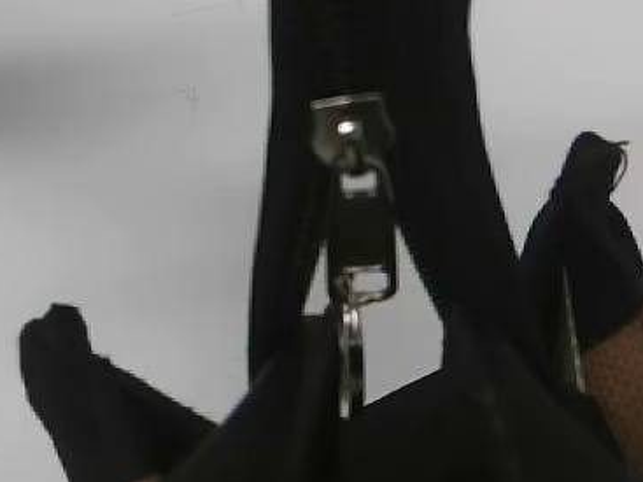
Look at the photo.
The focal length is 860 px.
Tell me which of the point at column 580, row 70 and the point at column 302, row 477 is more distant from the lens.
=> The point at column 580, row 70
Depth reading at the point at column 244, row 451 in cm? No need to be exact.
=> About 9 centimetres
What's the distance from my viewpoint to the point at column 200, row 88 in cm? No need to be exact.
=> About 41 centimetres
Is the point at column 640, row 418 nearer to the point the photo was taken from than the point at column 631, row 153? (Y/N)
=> Y
